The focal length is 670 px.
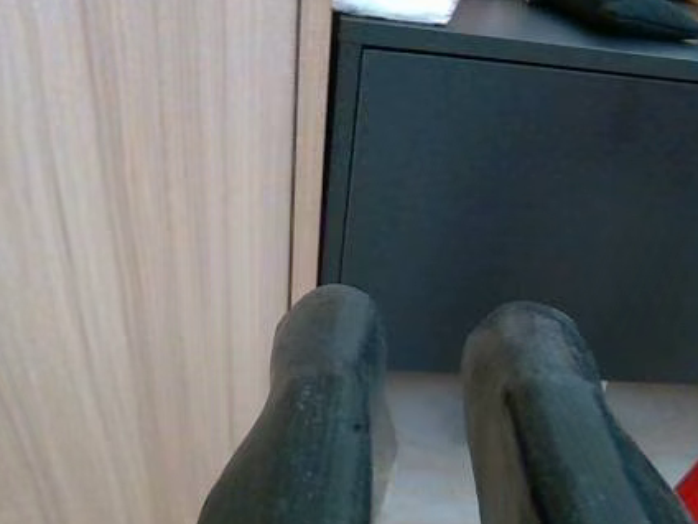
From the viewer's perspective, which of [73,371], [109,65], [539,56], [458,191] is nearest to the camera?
[109,65]

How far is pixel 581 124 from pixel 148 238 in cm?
36.1

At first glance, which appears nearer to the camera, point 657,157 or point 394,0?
point 394,0

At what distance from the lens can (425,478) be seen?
2.892 feet

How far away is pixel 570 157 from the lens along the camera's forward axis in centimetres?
57.5

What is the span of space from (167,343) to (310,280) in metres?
0.11

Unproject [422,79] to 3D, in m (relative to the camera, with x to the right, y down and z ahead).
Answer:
(0.058, -0.142, 0.536)

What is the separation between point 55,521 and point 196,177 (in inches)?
14.42

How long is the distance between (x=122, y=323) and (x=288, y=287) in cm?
11.7

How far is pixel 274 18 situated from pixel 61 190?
0.16m

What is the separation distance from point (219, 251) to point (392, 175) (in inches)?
8.03

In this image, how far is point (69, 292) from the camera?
1.448ft

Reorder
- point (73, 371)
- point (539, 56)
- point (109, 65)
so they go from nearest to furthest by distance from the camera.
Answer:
point (109, 65) → point (73, 371) → point (539, 56)

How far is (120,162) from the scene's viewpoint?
393 millimetres

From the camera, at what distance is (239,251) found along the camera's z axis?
427 mm

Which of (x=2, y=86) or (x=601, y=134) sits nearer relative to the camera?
(x=2, y=86)

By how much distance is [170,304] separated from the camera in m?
0.45

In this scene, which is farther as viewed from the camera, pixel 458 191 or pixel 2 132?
pixel 458 191

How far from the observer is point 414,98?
1.781 feet

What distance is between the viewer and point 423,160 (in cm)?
57.2

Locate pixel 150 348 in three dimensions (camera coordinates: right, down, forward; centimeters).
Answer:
(-13.8, 6.1, 46.9)

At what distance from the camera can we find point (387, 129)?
0.56 metres

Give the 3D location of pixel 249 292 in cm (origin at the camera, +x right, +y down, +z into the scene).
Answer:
(-6.5, 2.1, 44.4)
